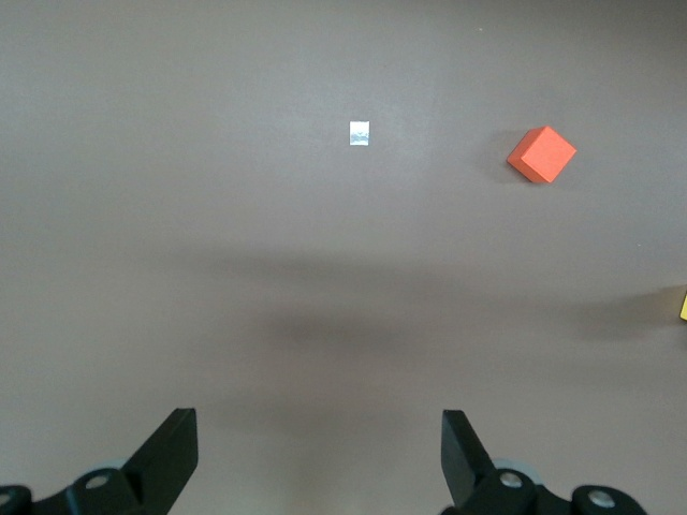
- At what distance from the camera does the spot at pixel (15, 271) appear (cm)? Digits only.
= 57.1
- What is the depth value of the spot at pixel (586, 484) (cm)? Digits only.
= 63.7
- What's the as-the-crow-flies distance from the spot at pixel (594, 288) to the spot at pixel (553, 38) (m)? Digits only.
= 0.334
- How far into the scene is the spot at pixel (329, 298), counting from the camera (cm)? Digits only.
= 58.0
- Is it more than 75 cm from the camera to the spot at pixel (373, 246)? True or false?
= False.
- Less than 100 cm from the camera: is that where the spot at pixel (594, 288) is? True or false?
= True.
